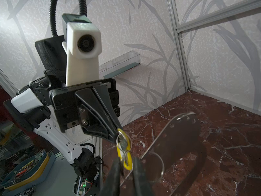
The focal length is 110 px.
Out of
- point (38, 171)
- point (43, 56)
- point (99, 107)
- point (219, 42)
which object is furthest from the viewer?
point (38, 171)

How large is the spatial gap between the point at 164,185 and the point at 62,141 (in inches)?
16.28

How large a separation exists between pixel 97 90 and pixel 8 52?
74.5cm

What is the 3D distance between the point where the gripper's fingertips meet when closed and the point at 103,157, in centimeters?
59.0

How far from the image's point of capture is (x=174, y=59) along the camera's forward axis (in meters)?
0.796

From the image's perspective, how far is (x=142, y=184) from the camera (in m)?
0.063

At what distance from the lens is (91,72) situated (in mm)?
166

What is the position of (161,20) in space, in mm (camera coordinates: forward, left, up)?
(697, -191, 449)

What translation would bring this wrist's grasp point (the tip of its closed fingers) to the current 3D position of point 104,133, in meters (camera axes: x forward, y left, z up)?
(0.037, 0.025, 0.011)

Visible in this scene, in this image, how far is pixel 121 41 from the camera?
67.6 centimetres

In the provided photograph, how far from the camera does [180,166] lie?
426mm

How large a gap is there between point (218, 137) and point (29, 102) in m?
0.674

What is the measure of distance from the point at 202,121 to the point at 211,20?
422 mm

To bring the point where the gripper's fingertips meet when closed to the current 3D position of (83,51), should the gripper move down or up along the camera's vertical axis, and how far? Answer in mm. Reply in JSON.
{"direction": "up", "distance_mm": 102}

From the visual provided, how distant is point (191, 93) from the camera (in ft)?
2.541

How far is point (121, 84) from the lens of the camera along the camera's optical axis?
760 millimetres

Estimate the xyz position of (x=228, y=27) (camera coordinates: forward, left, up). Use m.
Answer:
(0.479, -0.405, 0.273)

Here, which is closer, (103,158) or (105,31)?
(103,158)

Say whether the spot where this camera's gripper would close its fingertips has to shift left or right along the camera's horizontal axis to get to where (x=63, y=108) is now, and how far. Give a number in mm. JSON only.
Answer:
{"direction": "left", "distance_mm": 89}

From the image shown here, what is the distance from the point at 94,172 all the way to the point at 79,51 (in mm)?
541

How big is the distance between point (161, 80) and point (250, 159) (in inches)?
22.43

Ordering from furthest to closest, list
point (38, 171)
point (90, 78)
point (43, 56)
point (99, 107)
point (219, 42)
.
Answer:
point (38, 171) > point (219, 42) > point (43, 56) > point (90, 78) > point (99, 107)

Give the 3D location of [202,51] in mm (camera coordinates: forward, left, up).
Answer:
(638, -400, 242)

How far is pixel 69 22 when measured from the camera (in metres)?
0.111

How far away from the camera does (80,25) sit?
0.113m

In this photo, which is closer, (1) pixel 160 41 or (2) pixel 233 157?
(2) pixel 233 157

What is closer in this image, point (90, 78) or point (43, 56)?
point (90, 78)
